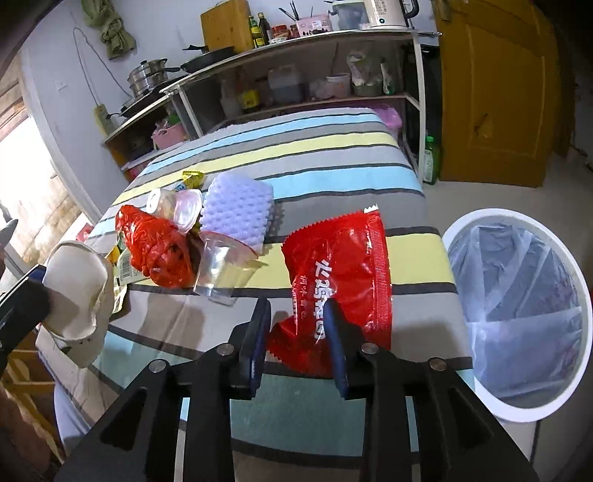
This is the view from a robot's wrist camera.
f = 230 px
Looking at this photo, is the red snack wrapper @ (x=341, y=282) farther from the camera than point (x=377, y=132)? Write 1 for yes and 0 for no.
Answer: 0
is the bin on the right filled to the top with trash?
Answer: No, the lined bin on the right looks empty.
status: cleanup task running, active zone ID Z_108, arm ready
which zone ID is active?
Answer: The active zone ID is Z_108.
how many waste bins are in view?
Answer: Just one.
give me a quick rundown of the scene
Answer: A table with a striped cloth has assorted litter on it, including red wrappers, a clear plastic cup and a purple bumpy piece. A white bin with a bluish liner stands to the right, and shelves with cookware and bottles are behind the table. Black gripper fingers reach in from the bottom edge.
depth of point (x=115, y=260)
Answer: 21.3 centimetres
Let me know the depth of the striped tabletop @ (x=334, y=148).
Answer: 27.4 centimetres
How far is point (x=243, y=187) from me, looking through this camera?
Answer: 18.0 centimetres
